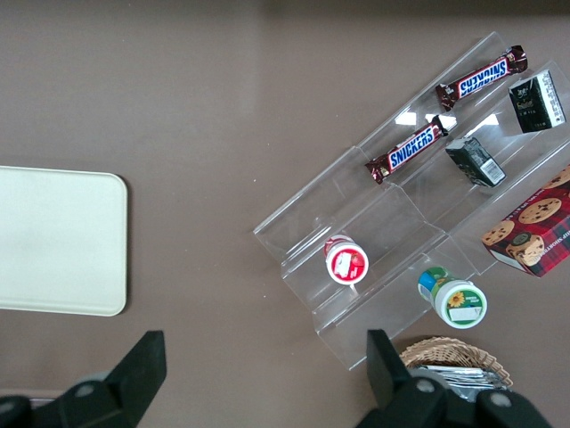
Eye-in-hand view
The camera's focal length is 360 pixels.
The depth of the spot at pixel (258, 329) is 638 mm.
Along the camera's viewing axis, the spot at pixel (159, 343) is 135 mm out.
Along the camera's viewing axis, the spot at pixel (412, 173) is 585 mm out.
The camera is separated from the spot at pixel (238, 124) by 596 mm.
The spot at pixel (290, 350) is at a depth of 641 mm.
